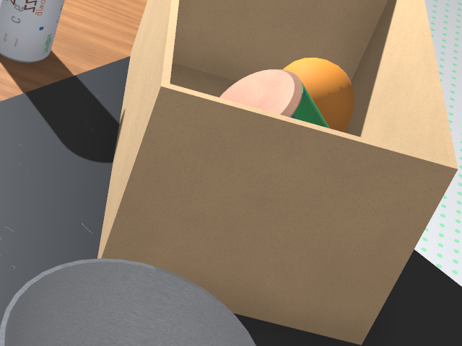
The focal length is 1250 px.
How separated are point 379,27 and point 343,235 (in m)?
0.288

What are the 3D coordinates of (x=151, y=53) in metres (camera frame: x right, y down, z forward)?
(-0.057, -0.086, 0.900)

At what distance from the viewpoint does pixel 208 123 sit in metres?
0.793

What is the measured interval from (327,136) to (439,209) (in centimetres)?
170.2

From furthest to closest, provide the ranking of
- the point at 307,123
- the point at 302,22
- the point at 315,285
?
the point at 302,22, the point at 315,285, the point at 307,123

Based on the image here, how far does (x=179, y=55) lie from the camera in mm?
1109

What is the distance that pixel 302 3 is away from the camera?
1.074 m

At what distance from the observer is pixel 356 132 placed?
105.5 centimetres

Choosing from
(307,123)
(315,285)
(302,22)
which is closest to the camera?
(307,123)

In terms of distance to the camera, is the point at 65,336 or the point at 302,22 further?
the point at 302,22

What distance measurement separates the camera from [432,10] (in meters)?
3.120

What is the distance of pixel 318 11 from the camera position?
1079 mm

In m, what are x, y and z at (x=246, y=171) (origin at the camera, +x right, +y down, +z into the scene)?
(0.010, -0.001, 0.815)

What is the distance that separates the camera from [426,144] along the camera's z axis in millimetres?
867

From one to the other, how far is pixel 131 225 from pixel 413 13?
11.80 inches

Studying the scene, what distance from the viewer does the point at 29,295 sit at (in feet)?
2.513

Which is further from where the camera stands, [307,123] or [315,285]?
[315,285]

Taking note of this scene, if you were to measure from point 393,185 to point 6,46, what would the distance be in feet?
1.250

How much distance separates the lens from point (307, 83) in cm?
92.0

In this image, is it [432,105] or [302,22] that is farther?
[302,22]

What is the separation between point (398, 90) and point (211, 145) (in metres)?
0.224

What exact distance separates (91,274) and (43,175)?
0.166 m

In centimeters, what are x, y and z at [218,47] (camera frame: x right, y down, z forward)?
(-1.1, -11.1, 110.3)
